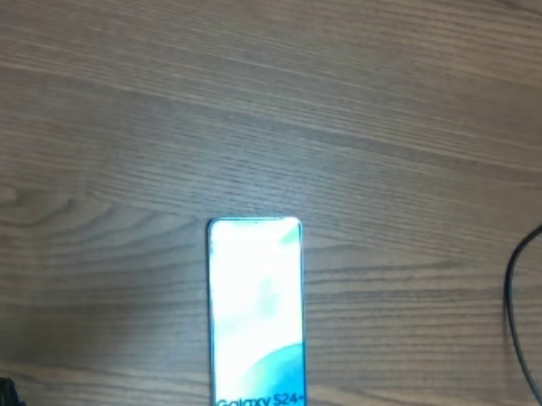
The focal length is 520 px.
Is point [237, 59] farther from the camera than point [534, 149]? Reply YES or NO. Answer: NO
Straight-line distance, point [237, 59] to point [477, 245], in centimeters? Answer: 27.0 cm
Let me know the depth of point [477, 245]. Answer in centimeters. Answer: 47.4 cm
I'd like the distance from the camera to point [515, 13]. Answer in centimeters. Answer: 51.0 cm
